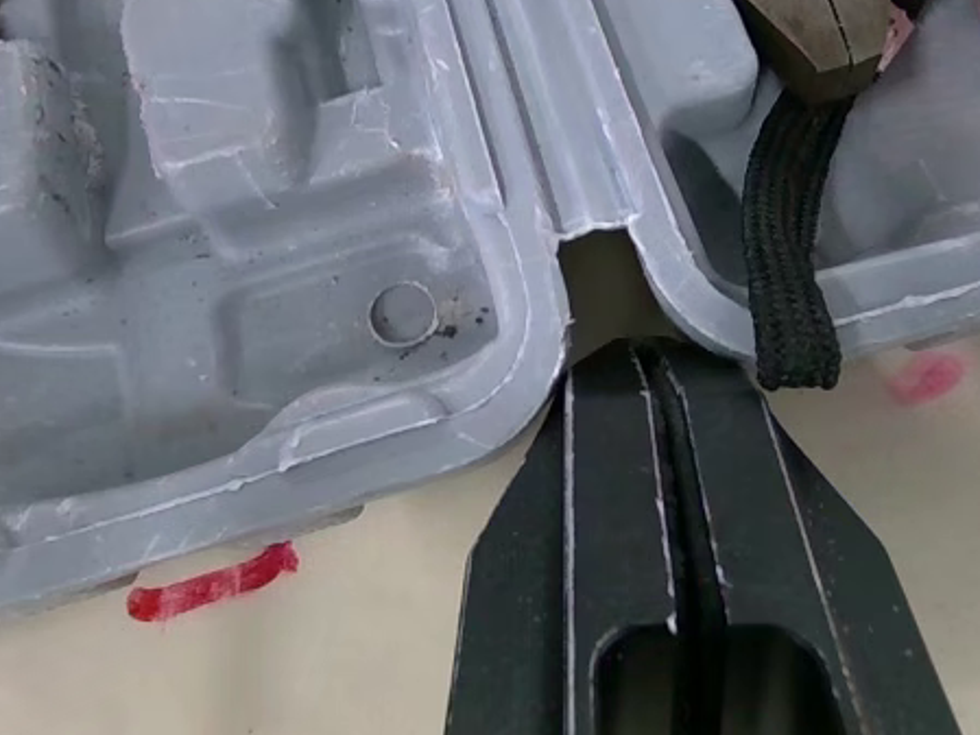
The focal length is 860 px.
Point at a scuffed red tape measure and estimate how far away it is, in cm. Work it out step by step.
Pixel: (149, 605)
Endpoints: (127, 610), (298, 558)
Apparent size = sqrt((298 - 127)^2 + (610 - 558)^2) = 179 px
Actual size: about 2.2 cm
Distance from the camera = focal length * actual size / apparent size = 860 * 2.2 / 179 = 10.6 cm
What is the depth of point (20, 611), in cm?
8.3
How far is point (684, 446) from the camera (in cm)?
7.5
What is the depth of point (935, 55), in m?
0.112
